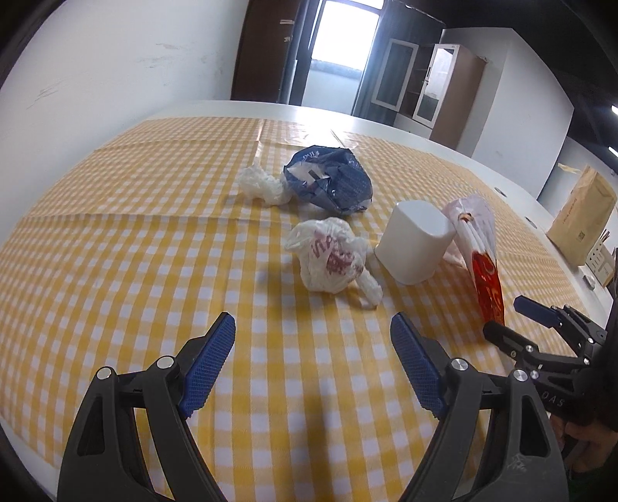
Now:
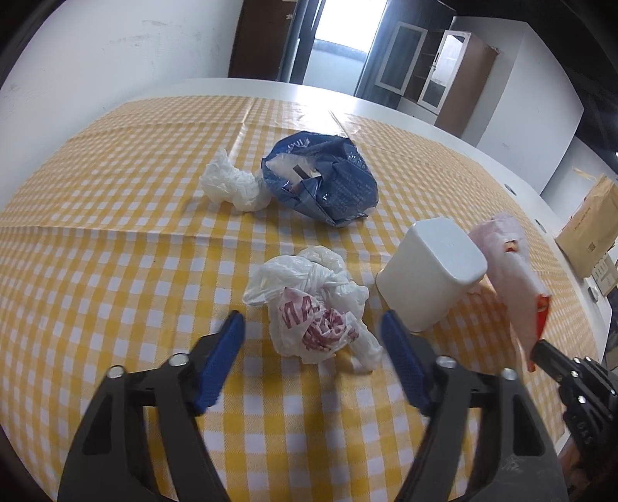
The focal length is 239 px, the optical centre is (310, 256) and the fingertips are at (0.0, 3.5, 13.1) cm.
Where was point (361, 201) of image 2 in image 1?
[360, 193]
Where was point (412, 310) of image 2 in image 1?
[403, 266]
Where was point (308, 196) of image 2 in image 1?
[321, 191]
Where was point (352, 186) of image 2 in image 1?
[352, 182]
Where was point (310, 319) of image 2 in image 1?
[331, 247]
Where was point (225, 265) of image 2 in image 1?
[262, 238]
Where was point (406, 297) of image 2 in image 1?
[397, 257]
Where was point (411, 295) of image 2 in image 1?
[401, 254]
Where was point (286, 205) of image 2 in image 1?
[304, 199]
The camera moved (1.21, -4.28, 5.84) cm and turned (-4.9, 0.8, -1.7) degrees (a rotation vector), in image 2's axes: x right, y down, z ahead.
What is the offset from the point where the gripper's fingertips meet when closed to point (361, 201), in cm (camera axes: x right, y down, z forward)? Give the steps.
Same point in image 1: (360, 193)
Lens distortion: small
Corrected for the turn = (360, 193) rotated by (4.9, -0.8, 1.7) degrees = (360, 172)
Shift in y = 172 - 201 = -29 px
Pixels from centre = 172 - 256 = -84 px
Depth = (focal length * move down - pixels from centre * move ahead) / shift = (239 * (-4.28) - (-84) * 5.84) / (-29) = (-1022.92 - (-490.56)) / (-29) = -532.36 / (-29) = 18.4 cm
Right of the camera ~ 4.0 cm
Down from the camera ~ -4.4 cm
Offset = (right, down, depth) - fingertips = (4.0, -4.4, 18.4) - (0.0, 3.5, 13.1) = (4.0, -7.9, 5.3) cm
Would closing now pinch that exact spot? no
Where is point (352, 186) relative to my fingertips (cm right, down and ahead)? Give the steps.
Same point in image 1: (352, 182)
Lens distortion: too large to triangulate
Depth by eye ~ 18.1 cm
Right of the camera ~ 3.3 cm
Down from the camera ~ -5.5 cm
Offset = (right, down, depth) - fingertips = (3.3, -5.5, 18.1) - (0.0, 3.5, 13.1) = (3.3, -9.0, 5.0) cm
Would closing now pinch that exact spot? no
